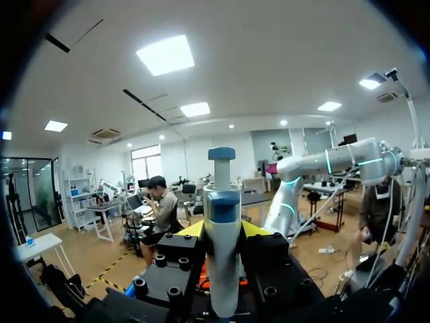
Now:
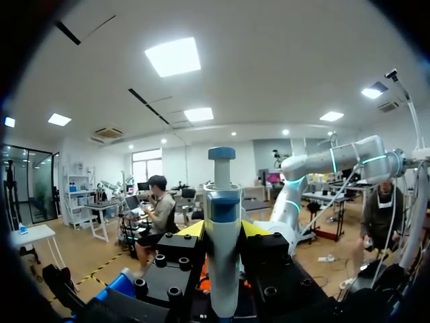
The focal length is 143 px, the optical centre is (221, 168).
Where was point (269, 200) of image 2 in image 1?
[270, 191]
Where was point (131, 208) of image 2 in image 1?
[133, 208]
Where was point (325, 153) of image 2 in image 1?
[320, 155]
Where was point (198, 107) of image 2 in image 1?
[194, 102]
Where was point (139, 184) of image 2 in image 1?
[140, 182]
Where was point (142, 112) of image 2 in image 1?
[138, 111]
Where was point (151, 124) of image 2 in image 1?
[148, 122]
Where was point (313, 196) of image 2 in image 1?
[312, 187]
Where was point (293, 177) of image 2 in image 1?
[288, 178]
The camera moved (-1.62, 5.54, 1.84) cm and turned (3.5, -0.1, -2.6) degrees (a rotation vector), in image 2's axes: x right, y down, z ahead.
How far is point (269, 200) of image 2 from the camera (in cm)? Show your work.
Same point in image 1: (270, 191)
Lens distortion: small
With the camera's turn undone = (270, 191) rotated by (-3.5, 0.1, 2.6) degrees = (270, 202)
Shift in y = 202 − 200 = 2 px, too small to triangulate
Depth ≈ 484.2 cm
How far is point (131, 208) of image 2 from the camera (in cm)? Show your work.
Same point in image 1: (133, 208)
Lens distortion: too large to triangulate
Depth ≈ 174.8 cm
